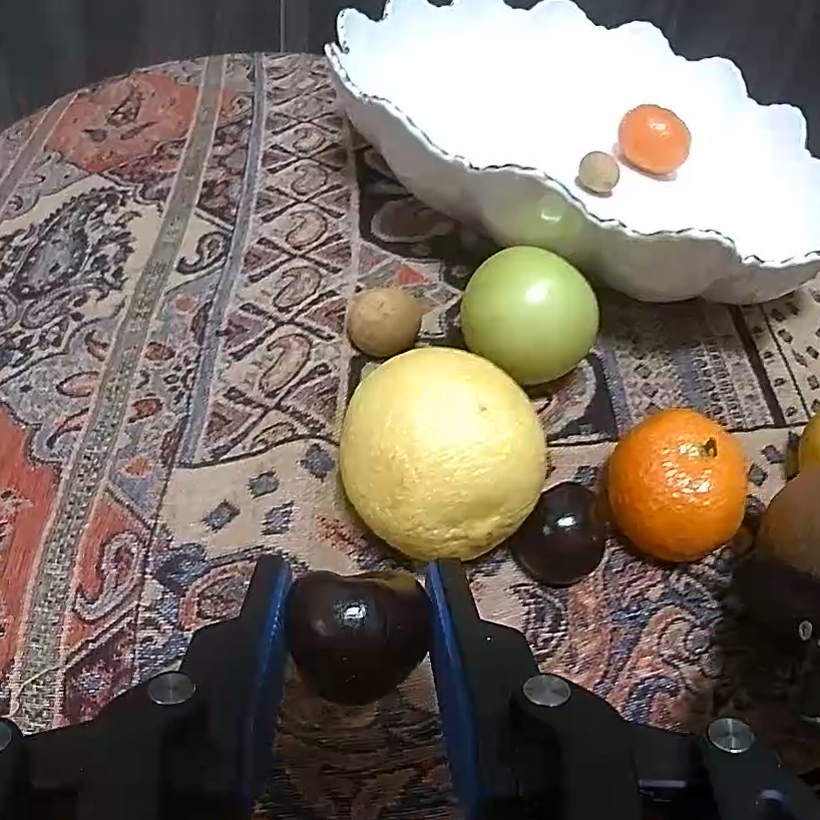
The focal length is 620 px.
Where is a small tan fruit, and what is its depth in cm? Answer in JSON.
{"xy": [384, 319], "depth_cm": 20.8}
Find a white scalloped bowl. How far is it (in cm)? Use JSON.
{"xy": [484, 101], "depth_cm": 33.2}
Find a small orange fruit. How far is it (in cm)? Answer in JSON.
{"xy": [674, 477], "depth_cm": 15.9}
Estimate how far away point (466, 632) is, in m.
0.094
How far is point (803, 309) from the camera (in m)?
0.262
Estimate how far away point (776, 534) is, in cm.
14.7
